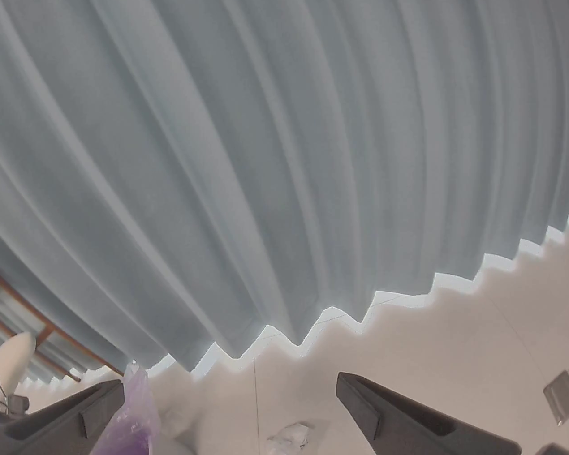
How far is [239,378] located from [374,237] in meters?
0.566

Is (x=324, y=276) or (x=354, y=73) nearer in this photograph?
(x=354, y=73)

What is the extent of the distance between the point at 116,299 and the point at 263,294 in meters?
0.377

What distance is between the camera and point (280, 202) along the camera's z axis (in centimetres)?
48.9

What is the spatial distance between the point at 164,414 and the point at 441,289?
1002mm

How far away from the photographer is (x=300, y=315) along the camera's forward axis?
620 mm

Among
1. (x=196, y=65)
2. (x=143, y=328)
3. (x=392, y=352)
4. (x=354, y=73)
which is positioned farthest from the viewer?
(x=392, y=352)

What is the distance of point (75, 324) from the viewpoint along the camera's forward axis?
1.760 feet

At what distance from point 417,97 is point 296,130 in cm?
23.9

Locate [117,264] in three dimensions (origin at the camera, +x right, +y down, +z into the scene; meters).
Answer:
(-0.389, 0.076, 0.450)

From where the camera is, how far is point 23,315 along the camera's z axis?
46.0 centimetres

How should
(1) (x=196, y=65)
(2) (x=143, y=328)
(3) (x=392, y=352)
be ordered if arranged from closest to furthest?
(1) (x=196, y=65) < (2) (x=143, y=328) < (3) (x=392, y=352)

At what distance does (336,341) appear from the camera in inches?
25.72

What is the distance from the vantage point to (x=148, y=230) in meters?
0.396

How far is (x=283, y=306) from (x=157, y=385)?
1.926 ft

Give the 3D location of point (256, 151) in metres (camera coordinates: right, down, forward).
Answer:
(-0.048, -0.138, 0.420)

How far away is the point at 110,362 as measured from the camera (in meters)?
0.626

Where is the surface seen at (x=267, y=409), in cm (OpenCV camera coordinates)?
(-2.7, 49.2, 51.6)

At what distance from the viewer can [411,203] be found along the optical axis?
1.710ft

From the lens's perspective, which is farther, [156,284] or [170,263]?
[156,284]

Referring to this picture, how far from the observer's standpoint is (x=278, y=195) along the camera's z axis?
47.9cm

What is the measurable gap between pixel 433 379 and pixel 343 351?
260 mm
